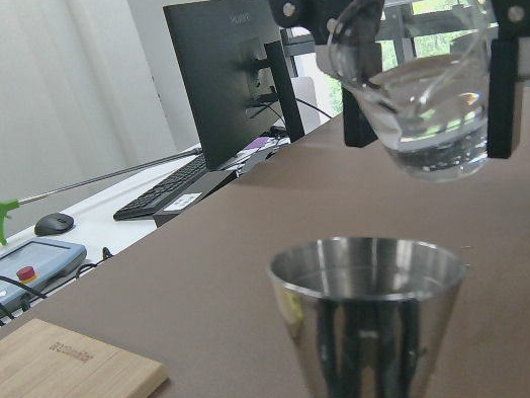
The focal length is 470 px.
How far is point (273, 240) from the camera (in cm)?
66.5
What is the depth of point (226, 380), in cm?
42.4
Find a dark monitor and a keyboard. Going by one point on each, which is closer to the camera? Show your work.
Dark monitor: at (226, 41), depth: about 101.9 cm
Keyboard: at (158, 195), depth: about 120.0 cm
Compare the depths: 101.9 < 120.0
Closer: dark monitor
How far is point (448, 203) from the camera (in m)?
0.659
